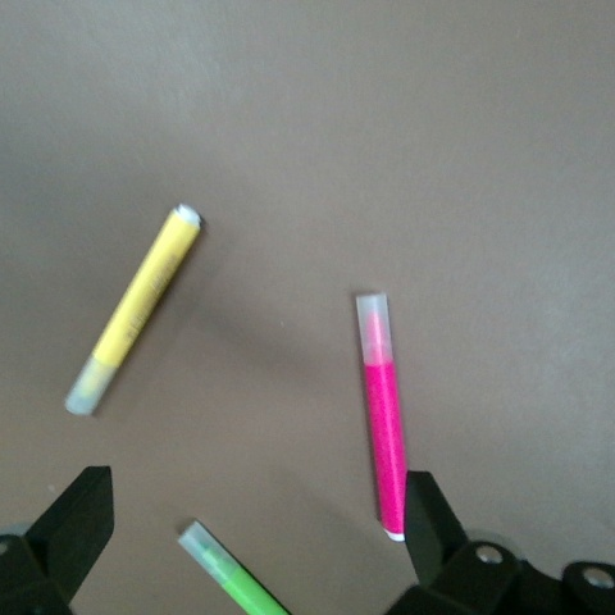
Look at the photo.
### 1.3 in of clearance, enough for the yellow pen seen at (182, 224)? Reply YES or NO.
YES

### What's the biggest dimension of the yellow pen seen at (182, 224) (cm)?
Best guess, 13.4 cm.

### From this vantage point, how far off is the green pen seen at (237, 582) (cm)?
27.9 cm from the camera.

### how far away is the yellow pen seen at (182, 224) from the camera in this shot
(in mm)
About 260 mm from the camera.

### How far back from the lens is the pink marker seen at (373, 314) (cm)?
I'd say 25.6 cm.

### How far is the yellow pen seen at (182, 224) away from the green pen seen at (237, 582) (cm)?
I'd say 20.1 cm.

